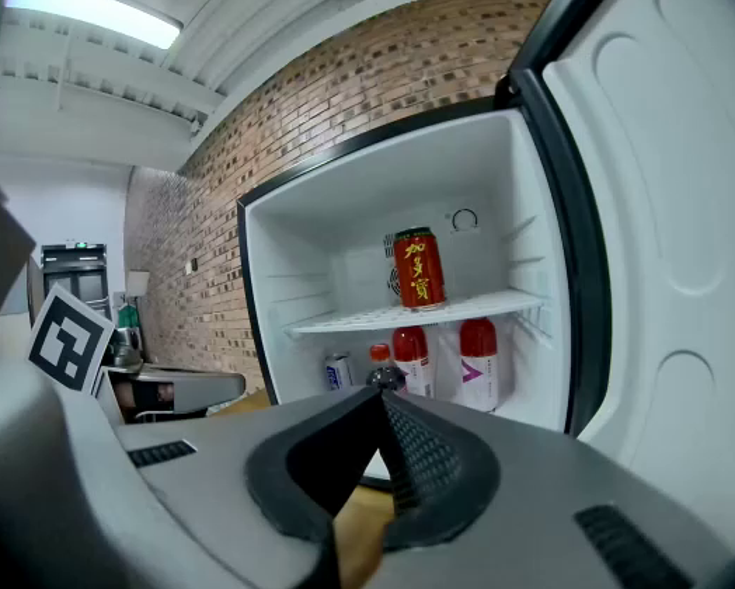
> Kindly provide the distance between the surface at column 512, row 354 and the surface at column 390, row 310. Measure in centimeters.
~23.7cm
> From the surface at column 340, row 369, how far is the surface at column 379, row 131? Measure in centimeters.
Around 35.5cm.
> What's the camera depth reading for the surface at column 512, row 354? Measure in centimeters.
I'd estimate 32.4cm.
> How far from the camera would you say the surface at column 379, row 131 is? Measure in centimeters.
I'd estimate 19.3cm.
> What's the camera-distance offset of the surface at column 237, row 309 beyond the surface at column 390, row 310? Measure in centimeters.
About 82.7cm further away.
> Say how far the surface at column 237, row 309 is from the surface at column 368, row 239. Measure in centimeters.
That's roughly 110.9cm.
